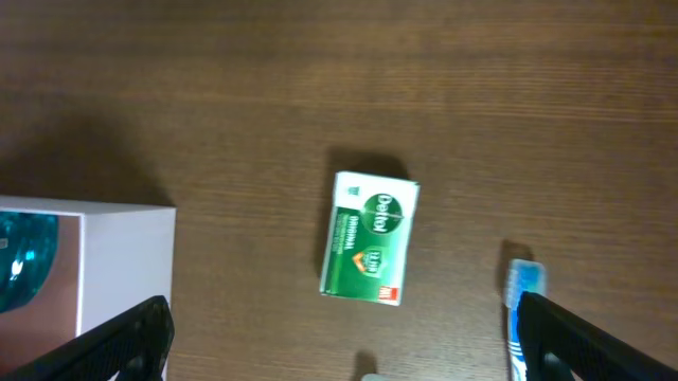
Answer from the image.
To line the green soap packet at (375, 199) up horizontally with the blue-and-white toothbrush at (525, 279) in the image, which way should it not slide, right or left? Format: JSON
=> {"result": "left"}
Suppose someone exchanges the positions of the green soap packet at (375, 199) and the blue-and-white toothbrush at (525, 279); where would the green soap packet at (375, 199) sit relative to the blue-and-white toothbrush at (525, 279) in the photo, left or right? Format: JSON
=> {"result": "right"}
After applying np.flipud to the image, which would appear higher, the blue-and-white toothbrush at (525, 279) or the green soap packet at (375, 199)? Format: JSON
=> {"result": "the blue-and-white toothbrush"}
Reading the photo row by row from the bottom, which of the blue-and-white toothbrush at (525, 279) or the green soap packet at (375, 199) would you reach first? Format: JSON
=> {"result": "the blue-and-white toothbrush"}
